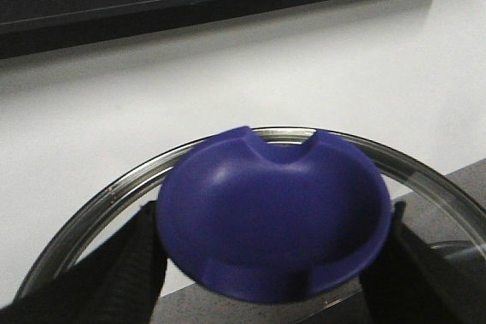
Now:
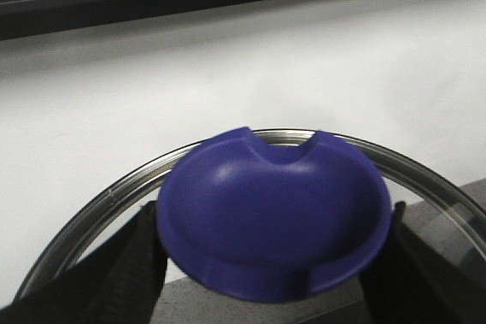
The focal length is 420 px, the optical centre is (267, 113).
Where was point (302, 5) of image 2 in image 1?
[211, 33]
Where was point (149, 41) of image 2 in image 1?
[44, 75]
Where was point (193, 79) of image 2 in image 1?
[98, 112]
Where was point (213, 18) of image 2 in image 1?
[115, 48]
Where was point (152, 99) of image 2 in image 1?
[52, 136]
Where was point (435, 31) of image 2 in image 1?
[346, 53]
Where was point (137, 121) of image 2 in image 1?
[37, 160]
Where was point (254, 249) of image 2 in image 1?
on the gripper
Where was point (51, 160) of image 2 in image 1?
out of view
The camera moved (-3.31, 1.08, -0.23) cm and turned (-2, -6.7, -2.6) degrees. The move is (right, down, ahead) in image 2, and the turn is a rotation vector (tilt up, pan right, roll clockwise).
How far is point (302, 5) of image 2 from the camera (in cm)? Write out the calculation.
In image 1: (211, 33)
Lens distortion: small
With the camera's turn undone = (211, 33) rotated by (2, 6.7, 2.6) degrees = (264, 17)
Shift in x = 264 - 302 = -38 px
Pixels from centre = 264 - 267 = -3 px
Depth = (focal length × move right - pixels from centre × move ahead) / shift = (420 × (-3.31) - (-3) × (-0.23)) / (-38) = (-1390.2 - 0.69) / (-38) = -1390.89 / (-38) = 36.6 cm
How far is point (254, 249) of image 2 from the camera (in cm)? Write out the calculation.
In image 1: it moves with the camera, so can't triangulate
Estimated depth ≈ 9.7 cm
